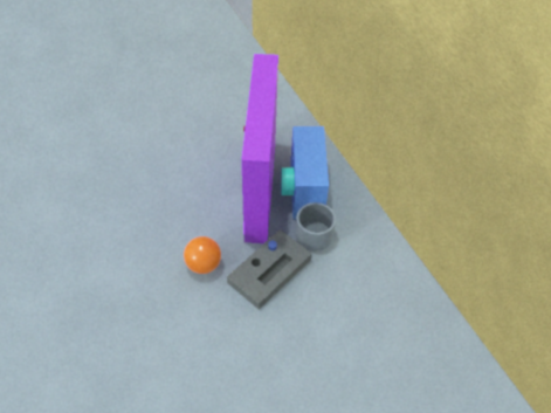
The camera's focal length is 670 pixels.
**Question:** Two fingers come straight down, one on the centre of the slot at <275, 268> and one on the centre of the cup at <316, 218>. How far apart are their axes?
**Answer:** ~7.3 cm.

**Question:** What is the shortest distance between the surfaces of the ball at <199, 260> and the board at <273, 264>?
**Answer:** ~1.7 cm.

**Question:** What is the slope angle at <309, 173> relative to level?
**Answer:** ~0°.

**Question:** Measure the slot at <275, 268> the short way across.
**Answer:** ~1.2 cm.

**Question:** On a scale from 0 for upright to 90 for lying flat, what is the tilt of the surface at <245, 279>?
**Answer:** ~90°.

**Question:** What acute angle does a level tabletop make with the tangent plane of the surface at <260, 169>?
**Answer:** ~90°.

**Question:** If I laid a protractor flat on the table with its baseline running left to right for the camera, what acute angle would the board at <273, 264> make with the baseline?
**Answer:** ~48°.

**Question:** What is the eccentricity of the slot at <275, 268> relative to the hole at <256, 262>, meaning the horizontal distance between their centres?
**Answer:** ~2.3 cm.

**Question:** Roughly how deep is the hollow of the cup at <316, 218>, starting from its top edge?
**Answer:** ~3.4 cm.

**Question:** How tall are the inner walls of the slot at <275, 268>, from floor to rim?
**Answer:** ~1.1 cm.

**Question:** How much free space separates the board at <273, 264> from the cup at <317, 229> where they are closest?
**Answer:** ~0.6 cm.

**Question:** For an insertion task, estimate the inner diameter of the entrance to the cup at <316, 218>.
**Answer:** ~4.0 cm.

